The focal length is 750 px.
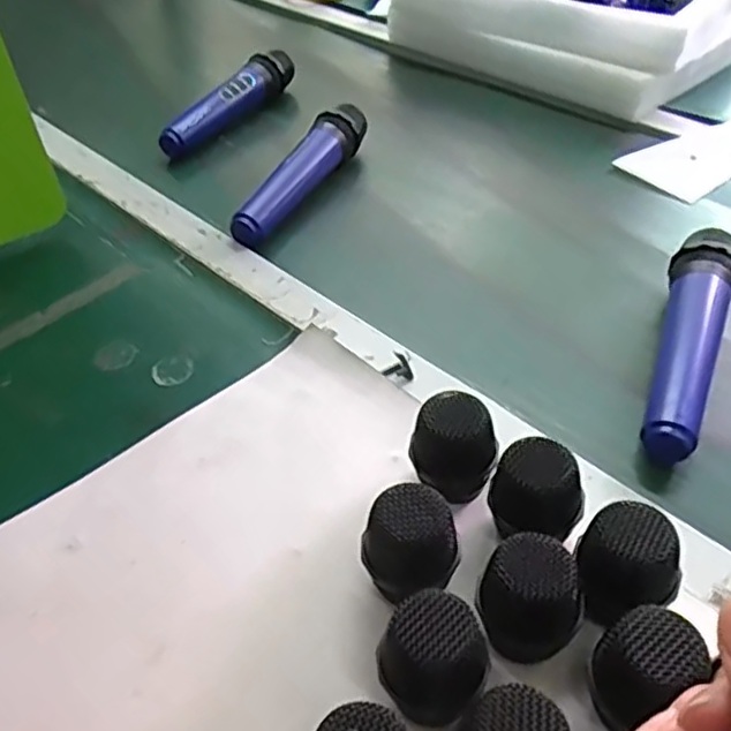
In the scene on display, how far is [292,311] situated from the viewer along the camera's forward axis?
560 millimetres

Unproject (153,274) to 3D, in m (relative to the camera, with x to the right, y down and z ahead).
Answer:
(-0.170, -0.073, 0.600)

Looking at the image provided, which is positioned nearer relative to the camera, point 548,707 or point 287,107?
point 548,707

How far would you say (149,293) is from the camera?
0.580m

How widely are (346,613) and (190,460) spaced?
5.63 inches

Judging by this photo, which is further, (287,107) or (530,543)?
(287,107)

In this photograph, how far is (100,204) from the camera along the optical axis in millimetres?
679

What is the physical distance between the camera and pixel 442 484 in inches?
16.18

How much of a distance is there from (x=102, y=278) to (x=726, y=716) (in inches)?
21.20

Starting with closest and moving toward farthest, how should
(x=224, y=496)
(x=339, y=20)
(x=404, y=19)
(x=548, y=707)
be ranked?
(x=548, y=707) < (x=224, y=496) < (x=404, y=19) < (x=339, y=20)

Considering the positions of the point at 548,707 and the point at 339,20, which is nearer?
the point at 548,707

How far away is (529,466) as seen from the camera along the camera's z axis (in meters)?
0.373

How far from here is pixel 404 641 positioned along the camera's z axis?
1.046 feet

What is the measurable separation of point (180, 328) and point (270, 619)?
24.6 centimetres

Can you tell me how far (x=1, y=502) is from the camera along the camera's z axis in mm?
437

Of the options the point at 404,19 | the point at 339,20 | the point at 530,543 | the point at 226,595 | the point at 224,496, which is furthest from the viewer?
the point at 339,20

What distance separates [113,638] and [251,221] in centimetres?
35.8

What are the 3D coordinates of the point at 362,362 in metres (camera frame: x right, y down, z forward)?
(-0.002, -0.002, 0.516)

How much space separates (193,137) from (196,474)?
424 mm

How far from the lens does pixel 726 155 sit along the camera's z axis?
2.294 feet

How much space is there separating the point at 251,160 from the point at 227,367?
35.0 centimetres

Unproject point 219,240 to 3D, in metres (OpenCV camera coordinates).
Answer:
(-0.123, -0.106, 0.631)

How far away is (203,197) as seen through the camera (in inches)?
29.81
